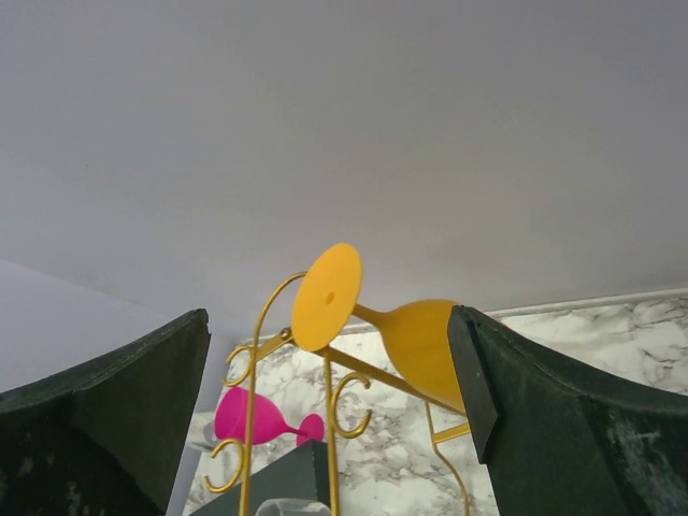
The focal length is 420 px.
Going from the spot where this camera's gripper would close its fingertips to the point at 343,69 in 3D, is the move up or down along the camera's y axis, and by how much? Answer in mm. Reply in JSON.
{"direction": "up", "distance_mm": 153}

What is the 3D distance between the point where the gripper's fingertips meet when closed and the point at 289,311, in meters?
0.70

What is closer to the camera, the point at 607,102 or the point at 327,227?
the point at 607,102

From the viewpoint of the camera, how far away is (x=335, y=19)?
261 mm

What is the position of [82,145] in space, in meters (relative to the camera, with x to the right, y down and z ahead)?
(-0.288, -0.126, 0.453)

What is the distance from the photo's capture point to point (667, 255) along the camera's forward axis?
1.296ft

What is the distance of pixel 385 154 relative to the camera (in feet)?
1.18

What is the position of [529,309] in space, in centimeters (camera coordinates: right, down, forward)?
(23.5, 6.2, 54.1)

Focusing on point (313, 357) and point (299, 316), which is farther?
point (313, 357)

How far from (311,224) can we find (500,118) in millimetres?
256

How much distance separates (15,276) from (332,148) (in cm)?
86.2

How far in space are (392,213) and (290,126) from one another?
14.2 centimetres

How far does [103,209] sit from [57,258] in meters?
0.33

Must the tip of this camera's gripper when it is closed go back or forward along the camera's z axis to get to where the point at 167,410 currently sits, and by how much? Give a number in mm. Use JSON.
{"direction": "back", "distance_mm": 36}

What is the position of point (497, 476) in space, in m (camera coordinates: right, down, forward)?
(0.038, 0.055, 0.106)

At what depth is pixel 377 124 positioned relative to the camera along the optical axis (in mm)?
332

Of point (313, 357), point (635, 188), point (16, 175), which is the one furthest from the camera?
point (313, 357)

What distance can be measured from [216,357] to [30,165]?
0.72m

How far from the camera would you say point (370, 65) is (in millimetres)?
285

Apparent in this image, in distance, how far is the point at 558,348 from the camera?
49.2 centimetres

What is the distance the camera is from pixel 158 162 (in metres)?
0.45

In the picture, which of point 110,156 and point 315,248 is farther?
point 315,248

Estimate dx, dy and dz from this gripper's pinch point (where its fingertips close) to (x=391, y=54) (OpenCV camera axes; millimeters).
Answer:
(35, -155, 125)

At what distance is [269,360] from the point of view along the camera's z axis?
95.9 centimetres

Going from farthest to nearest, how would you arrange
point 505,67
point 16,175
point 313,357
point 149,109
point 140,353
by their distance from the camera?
point 313,357 > point 16,175 > point 149,109 > point 505,67 > point 140,353

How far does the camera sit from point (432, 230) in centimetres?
45.1

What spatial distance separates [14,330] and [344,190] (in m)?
0.83
